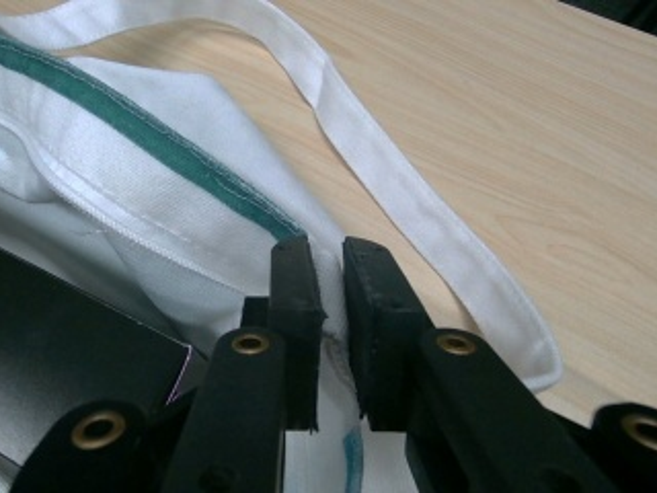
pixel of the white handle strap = x=407, y=194
